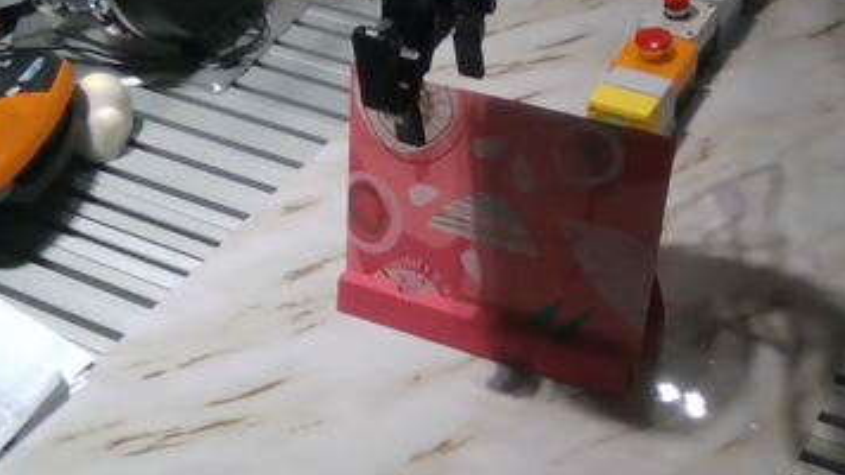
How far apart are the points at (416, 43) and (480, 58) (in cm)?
9.3
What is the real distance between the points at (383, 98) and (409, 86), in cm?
2.2
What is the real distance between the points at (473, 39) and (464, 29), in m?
0.010
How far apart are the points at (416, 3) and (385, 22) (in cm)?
2.6
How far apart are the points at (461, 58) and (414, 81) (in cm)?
9.9
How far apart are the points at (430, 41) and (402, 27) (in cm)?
2.7
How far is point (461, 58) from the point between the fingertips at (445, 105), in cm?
4.6
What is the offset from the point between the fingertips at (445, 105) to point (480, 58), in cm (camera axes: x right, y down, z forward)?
2.7, -3.9, 0.8
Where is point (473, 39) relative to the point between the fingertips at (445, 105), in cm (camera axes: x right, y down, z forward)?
2.2, -5.1, -0.2
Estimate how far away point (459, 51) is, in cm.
85.6
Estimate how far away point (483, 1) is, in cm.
83.3
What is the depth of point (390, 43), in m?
0.730
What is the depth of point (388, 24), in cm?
73.9
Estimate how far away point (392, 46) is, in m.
0.734
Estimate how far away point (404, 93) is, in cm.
77.3
